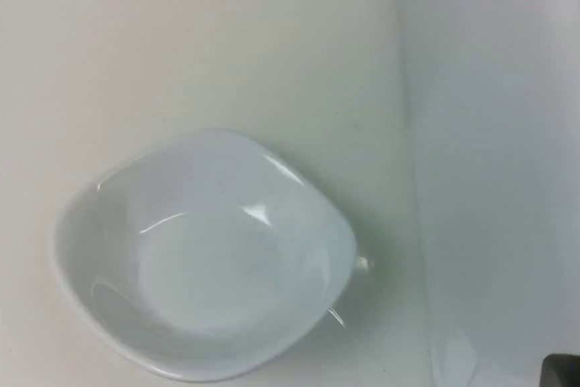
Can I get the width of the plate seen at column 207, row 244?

13.6 centimetres

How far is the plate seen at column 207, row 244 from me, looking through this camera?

31.9 centimetres

